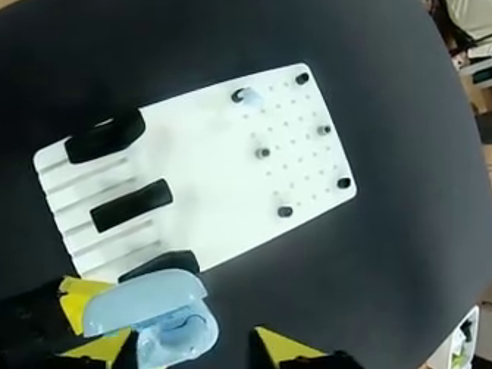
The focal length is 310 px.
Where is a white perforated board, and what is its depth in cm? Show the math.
Pixel: (203, 141)
Endpoints: (166, 100), (228, 259)
Span in pixels = √((228 - 166)² + (259 - 100)²) = 171 px
Real span ≈ 15.8 cm
Distance from the camera = focal length × real span / span in pixels = 310 × 15.8 / 171 = 28.6 cm
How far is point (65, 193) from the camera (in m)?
0.251
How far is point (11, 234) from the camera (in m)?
0.246
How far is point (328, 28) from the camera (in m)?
0.317
